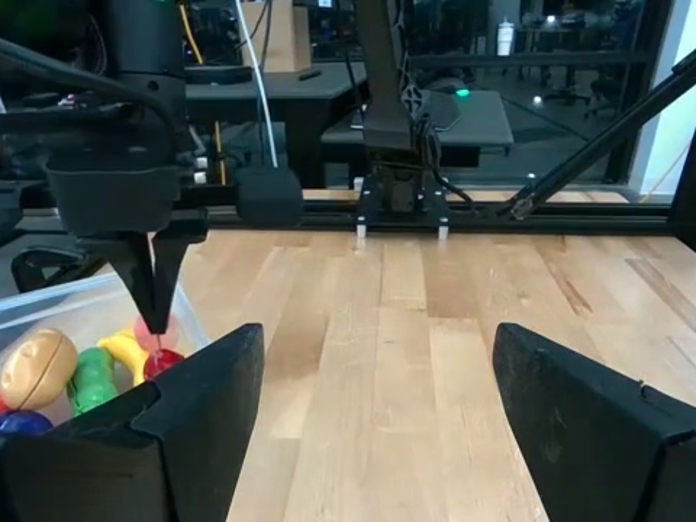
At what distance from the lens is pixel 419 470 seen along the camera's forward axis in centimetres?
29.5

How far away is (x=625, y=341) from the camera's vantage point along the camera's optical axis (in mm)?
411

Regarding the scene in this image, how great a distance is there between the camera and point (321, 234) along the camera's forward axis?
2.068 ft

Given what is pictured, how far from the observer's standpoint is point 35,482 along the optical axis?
38 millimetres

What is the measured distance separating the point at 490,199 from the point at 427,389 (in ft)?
1.325

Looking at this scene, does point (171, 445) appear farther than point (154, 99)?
No

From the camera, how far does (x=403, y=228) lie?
2.046 ft

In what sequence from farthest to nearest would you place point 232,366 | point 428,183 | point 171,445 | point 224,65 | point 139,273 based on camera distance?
point 224,65 > point 428,183 > point 139,273 > point 232,366 > point 171,445

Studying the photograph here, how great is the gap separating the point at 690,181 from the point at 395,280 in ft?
1.286

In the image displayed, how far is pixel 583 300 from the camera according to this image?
0.474m

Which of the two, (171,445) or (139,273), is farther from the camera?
(139,273)

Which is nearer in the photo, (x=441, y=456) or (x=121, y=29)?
(x=121, y=29)

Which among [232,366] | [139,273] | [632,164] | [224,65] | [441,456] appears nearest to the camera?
[232,366]

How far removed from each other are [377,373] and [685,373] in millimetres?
244

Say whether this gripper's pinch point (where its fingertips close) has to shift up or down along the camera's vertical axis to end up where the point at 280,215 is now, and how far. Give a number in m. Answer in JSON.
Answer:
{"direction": "up", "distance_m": 0.047}

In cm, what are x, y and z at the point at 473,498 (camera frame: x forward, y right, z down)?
(27.7, 7.4, 14.0)

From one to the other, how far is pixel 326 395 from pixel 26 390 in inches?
7.75

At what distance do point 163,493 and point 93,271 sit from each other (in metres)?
0.547

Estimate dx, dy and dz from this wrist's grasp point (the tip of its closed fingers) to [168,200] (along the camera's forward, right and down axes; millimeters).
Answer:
(105, -91, -48)

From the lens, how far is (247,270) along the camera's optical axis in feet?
1.780

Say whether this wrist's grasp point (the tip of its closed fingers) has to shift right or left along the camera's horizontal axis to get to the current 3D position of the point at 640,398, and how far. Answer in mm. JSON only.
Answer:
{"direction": "right", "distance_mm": 36}

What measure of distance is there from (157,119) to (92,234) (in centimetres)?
6.8

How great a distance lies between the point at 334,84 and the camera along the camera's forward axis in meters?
0.986

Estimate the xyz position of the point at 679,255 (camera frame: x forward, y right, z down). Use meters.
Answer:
(0.559, 0.392, -0.006)

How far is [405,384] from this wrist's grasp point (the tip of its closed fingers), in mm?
271

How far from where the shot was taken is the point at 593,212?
64.3cm

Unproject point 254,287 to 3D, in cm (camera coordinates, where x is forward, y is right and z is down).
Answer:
(50.4, -10.1, 2.9)
